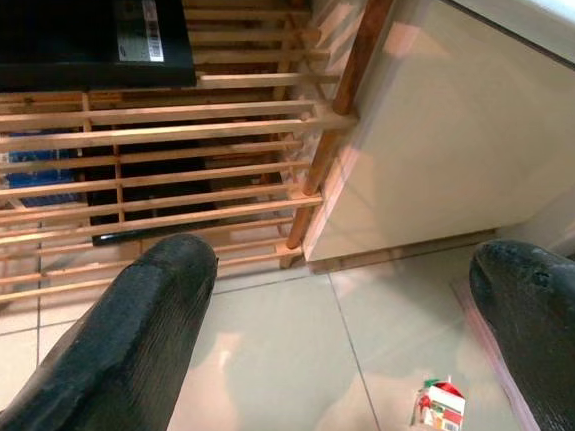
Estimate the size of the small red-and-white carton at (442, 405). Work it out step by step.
True span ≈ 9.3 cm
Edges: (415, 400), (464, 410)
Span in the image = √((464 − 415)² + (410 − 400)²) = 50 px
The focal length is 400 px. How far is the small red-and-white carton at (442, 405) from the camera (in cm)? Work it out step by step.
Distance = focal length × true span ÷ span in the image = 400 × 9.3 ÷ 50 = 74.4 cm
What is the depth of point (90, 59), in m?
0.399
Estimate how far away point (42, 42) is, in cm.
39.4
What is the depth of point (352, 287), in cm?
88.6
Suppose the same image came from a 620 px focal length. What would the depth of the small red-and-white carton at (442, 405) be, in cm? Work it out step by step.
Distance = focal length × true span ÷ span in the image = 620 × 9.3 ÷ 50 = 115.3 cm
